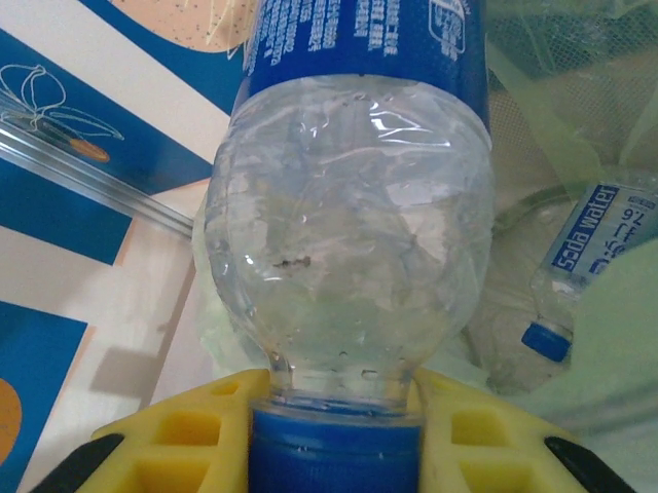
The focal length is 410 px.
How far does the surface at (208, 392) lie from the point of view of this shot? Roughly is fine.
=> approx. 8 cm
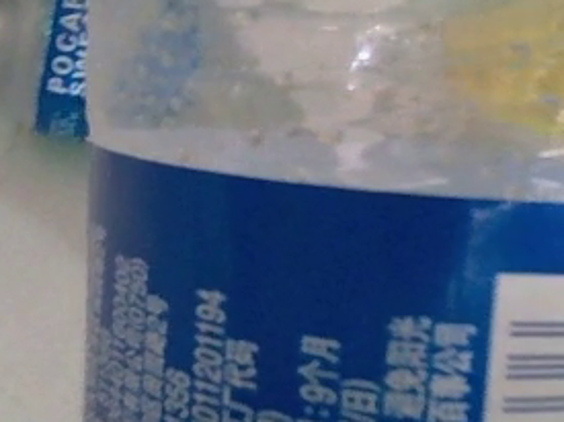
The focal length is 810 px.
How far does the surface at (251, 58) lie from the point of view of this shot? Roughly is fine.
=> approx. 6 cm
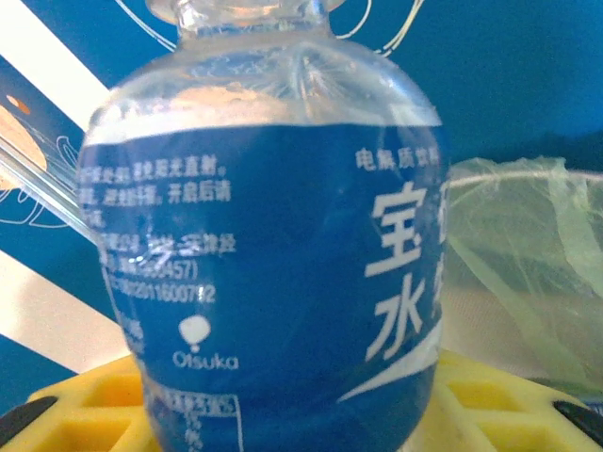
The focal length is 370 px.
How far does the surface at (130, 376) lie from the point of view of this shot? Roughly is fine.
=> approx. 7 cm
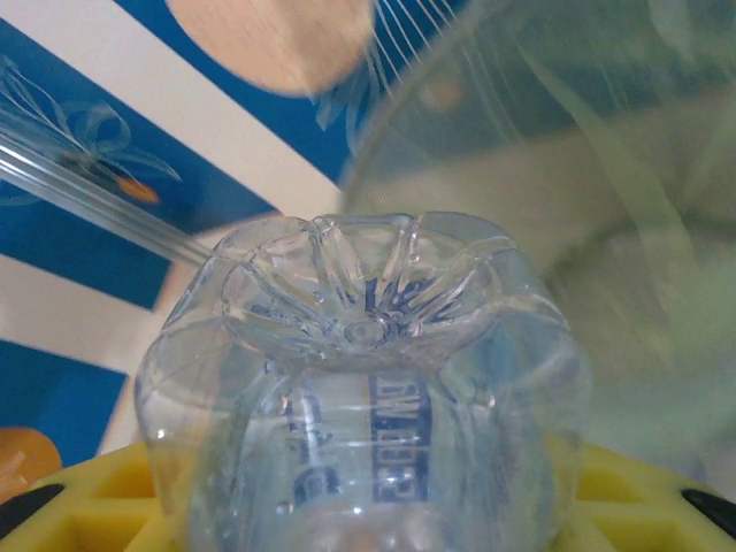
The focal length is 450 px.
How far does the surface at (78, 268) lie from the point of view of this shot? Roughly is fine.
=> approx. 69 cm
